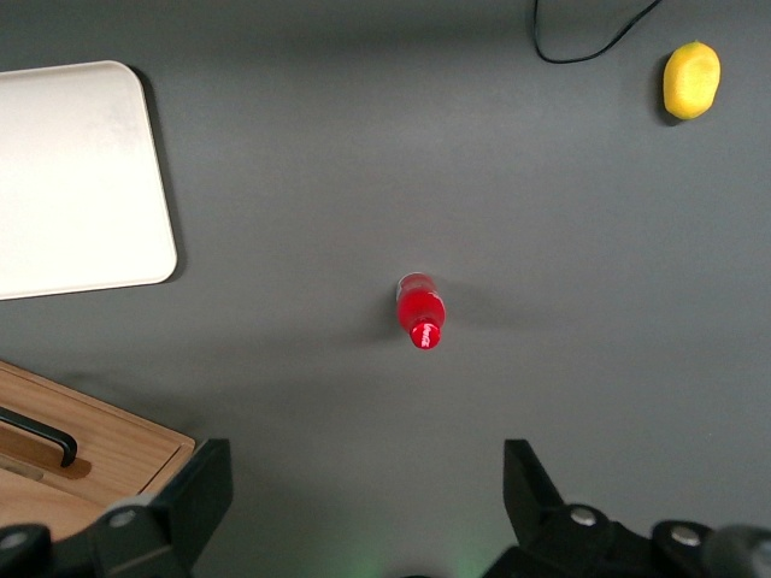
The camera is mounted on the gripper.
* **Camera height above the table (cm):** 60.7
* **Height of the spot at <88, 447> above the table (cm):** 8.6
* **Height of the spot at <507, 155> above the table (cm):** 0.0
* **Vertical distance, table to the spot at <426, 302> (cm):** 10.7
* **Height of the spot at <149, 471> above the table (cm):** 8.6
